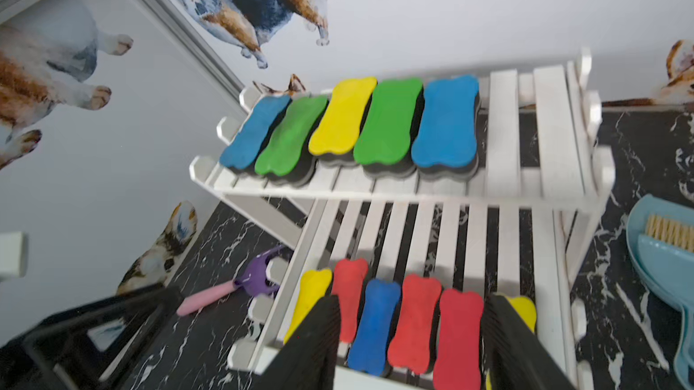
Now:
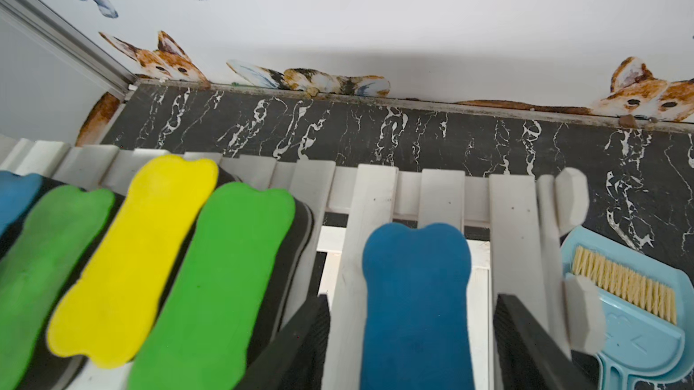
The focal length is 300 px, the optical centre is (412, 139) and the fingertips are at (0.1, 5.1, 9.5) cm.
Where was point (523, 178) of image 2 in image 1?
[554, 68]
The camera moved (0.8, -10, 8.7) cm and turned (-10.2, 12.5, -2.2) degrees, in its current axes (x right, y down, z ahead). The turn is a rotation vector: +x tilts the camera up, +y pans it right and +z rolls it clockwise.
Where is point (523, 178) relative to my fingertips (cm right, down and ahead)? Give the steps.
Same point in image 1: (554, 68)
Lens distortion: small
With the camera's turn undone = (554, 68) rotated by (10.2, -12.5, 2.2) degrees = (489, 21)
Disparity in y = 21 - 178 = -157 px
Pixels from centre = 21 - 139 = -118 px
Depth = (focal length × move down - pixels from centre × move ahead) / disparity = (300 × (-10) - (-118) × 8.7) / (-157) = (-3000 - (-1026.6)) / (-157) = -1973.4 / (-157) = 12.6 cm
Right of the camera = (x - centre x) × depth / focal length = (523 - 412) × 12.6 / 300 = 4.7 cm
Down from the camera = (y - centre y) × depth / focal length = (178 - 139) × 12.6 / 300 = 1.6 cm
Offset = (right, down, depth) - fingertips = (4.7, 1.6, 12.6) - (0.1, 5.1, 9.5) = (4.6, -3.5, 3.1) cm
Between the fingers? no
